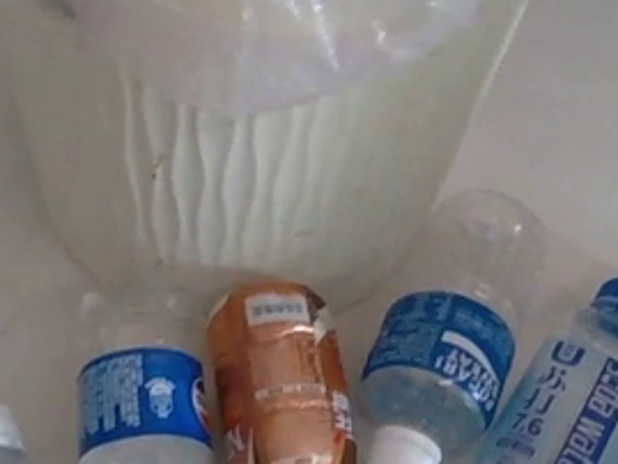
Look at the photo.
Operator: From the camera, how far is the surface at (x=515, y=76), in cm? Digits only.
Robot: 61.5
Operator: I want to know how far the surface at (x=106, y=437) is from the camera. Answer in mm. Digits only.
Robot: 358
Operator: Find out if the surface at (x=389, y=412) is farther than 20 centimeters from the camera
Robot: Yep.
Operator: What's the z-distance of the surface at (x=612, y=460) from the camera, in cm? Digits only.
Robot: 37.7
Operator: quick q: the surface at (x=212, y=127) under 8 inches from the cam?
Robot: Nope.
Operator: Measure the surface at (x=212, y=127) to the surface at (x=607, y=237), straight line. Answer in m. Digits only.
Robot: 0.290
